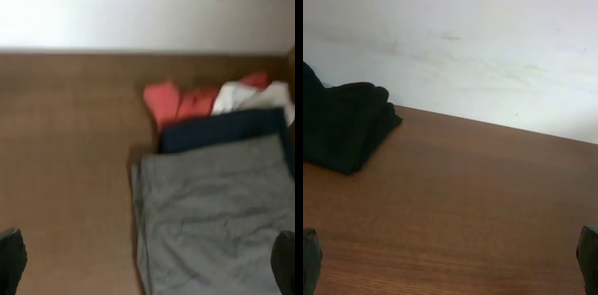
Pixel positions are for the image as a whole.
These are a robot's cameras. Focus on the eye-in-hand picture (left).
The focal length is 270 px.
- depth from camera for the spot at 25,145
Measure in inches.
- About 14.6 in.
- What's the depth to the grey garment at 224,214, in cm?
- About 35.5 cm.
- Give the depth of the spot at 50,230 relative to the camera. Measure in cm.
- About 33.9 cm.
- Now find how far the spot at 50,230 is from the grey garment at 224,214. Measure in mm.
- About 229 mm.
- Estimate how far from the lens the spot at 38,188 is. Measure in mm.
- About 354 mm.
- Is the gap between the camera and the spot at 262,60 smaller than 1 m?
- Yes.
